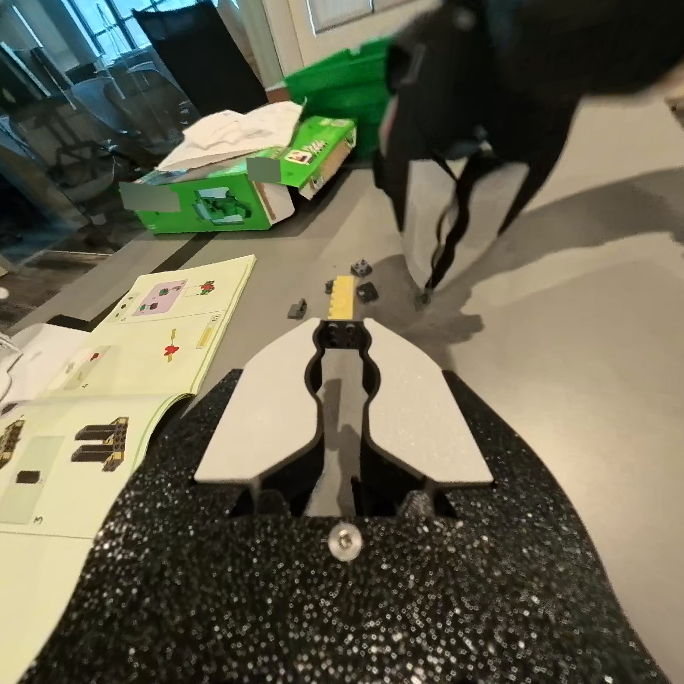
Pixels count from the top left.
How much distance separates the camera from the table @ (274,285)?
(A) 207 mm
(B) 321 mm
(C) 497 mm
B

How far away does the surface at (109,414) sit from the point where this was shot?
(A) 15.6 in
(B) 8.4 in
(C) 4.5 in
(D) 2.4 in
B

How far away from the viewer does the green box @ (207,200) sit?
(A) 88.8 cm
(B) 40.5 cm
B

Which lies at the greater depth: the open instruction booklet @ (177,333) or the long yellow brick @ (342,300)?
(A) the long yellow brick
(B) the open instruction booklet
B

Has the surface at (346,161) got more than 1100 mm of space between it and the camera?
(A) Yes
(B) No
B

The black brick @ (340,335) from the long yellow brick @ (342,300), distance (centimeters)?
2.1 cm.

